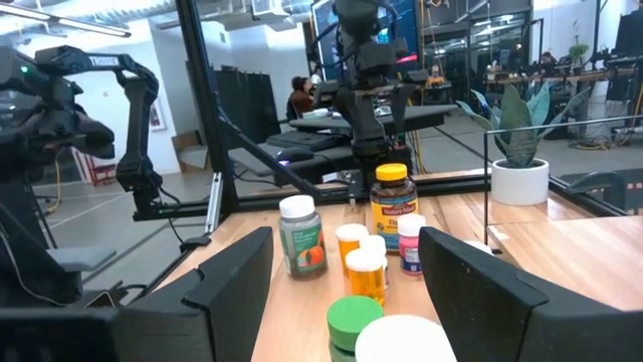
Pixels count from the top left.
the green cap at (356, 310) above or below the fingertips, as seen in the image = below
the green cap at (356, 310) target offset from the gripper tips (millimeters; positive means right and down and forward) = (17, 129, 110)
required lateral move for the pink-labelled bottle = right
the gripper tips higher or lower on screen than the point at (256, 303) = higher
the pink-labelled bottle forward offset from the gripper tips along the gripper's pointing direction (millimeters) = 299
